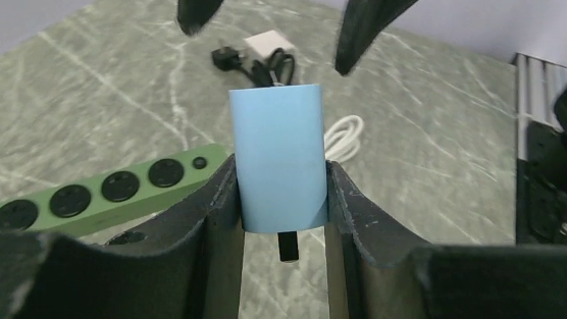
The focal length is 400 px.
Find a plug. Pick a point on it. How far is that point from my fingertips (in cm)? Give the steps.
Where the fingertips would meet: pixel (289, 168), depth ~ 14.9 cm
Plug: pixel (226, 57), depth ~ 57.3 cm
Forward = object depth - fingertip depth = 57.3 - 14.9 = 42.4 cm
Right of the fingertips ~ -10.7 cm
Down from the fingertips ~ -10.8 cm
Straight-line distance = sqrt(forward**2 + right**2 + down**2) = sqrt(42.4**2 + (-10.7)**2 + (-10.8)**2) = 45.0 cm
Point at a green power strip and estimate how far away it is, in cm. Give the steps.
Position in the image: (84, 207)
Edges: (99, 174), (113, 225)
Apparent span = sqrt((113 - 99)**2 + (225 - 174)**2) = 53 px
Real span ~ 5.3 cm
Distance = focal length * real span / apparent span = 400 * 5.3 / 53 = 40.0 cm
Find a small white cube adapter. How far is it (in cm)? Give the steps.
Position in the image: (260, 44)
Edges: (247, 49), (288, 41)
Apparent span = sqrt((288 - 247)**2 + (49 - 41)**2) = 42 px
Real span ~ 6.3 cm
Distance = focal length * real span / apparent span = 400 * 6.3 / 42 = 60.0 cm
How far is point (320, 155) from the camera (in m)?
0.118
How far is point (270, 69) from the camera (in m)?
0.551
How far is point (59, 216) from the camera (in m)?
0.363
